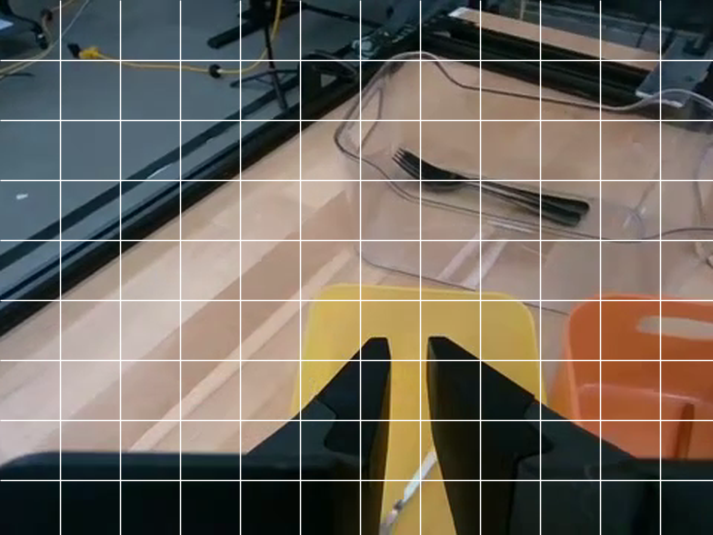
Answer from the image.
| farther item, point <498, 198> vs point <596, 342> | point <498, 198> |
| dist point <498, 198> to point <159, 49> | 284 cm |
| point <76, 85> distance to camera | 243 cm |
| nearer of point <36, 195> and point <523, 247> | point <523, 247> |
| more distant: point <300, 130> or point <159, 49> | point <159, 49> |
